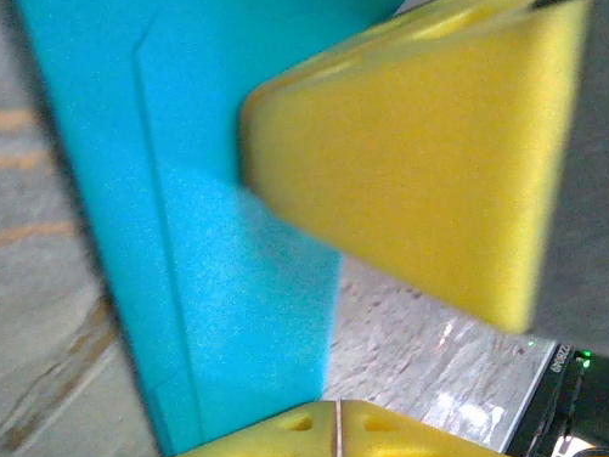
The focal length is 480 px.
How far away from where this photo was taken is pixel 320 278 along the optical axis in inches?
3.51

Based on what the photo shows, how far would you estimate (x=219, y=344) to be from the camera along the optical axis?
73 mm

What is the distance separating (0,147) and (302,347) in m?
0.058

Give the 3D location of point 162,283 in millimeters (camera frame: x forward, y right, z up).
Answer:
(64, -19, -7)

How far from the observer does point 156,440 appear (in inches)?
2.71

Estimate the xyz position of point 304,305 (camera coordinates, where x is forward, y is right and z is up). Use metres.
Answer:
(0.087, 0.000, -0.014)

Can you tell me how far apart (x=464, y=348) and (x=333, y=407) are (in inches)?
3.71

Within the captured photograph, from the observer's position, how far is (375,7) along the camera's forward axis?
0.279 ft

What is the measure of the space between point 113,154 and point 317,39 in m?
0.038

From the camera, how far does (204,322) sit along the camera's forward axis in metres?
0.070

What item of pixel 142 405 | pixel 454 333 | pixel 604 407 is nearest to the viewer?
pixel 142 405

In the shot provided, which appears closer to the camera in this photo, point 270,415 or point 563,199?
point 563,199

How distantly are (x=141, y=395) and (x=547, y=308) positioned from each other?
0.174 feet

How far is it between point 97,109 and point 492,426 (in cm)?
22.2

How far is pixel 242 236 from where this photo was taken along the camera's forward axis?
0.238 feet

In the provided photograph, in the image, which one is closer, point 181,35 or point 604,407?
point 181,35

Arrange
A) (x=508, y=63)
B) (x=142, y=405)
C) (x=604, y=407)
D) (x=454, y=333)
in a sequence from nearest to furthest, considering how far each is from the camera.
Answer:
(x=508, y=63) → (x=142, y=405) → (x=454, y=333) → (x=604, y=407)

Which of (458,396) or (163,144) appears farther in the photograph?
(458,396)

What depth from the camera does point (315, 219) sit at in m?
0.061

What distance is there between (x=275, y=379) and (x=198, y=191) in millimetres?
38

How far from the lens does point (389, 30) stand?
67 millimetres

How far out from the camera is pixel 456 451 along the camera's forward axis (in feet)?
0.219

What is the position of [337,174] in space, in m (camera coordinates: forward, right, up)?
(0.057, 0.004, 0.006)
